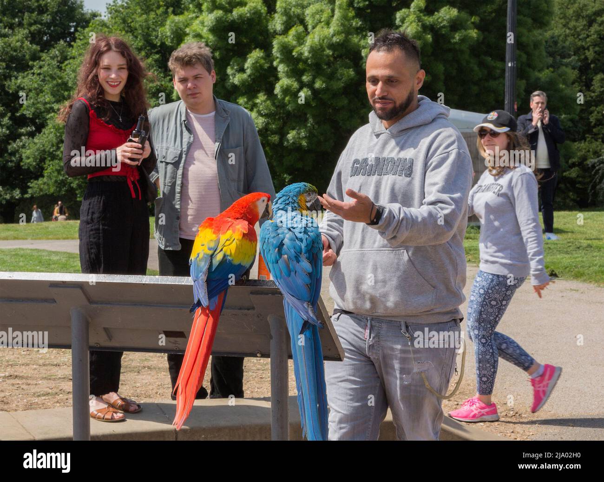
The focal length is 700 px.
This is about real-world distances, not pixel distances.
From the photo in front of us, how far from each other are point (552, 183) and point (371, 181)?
10.4 meters

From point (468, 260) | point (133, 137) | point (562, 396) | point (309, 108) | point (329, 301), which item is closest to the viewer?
point (133, 137)

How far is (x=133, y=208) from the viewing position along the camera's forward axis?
3926 millimetres

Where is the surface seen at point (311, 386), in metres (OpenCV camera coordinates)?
(0.03, 0.45, 2.18)

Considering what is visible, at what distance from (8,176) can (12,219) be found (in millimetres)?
3405

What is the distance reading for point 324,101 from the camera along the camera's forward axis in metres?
23.7

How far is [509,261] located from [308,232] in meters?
2.45

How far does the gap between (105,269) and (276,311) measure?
5.57 ft

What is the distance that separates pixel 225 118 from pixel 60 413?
1.96 m

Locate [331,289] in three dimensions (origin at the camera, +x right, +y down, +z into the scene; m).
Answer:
(0.12, 0.20, 2.93)

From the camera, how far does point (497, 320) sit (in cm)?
450

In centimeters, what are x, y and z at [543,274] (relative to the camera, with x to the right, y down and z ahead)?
(152, 21, 442)

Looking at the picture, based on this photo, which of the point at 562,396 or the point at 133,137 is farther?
the point at 562,396

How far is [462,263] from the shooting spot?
8.86 feet

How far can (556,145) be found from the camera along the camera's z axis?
466 inches

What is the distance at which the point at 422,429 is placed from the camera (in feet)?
8.75

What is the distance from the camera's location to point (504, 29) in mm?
24812

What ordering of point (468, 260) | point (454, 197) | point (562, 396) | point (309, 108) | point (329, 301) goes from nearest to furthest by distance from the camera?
point (454, 197), point (562, 396), point (329, 301), point (468, 260), point (309, 108)

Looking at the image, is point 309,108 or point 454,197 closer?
point 454,197

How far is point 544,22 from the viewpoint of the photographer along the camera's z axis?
25.7 m

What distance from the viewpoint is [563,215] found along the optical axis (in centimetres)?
1642

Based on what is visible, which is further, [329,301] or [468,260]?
[468,260]

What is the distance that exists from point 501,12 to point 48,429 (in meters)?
24.2
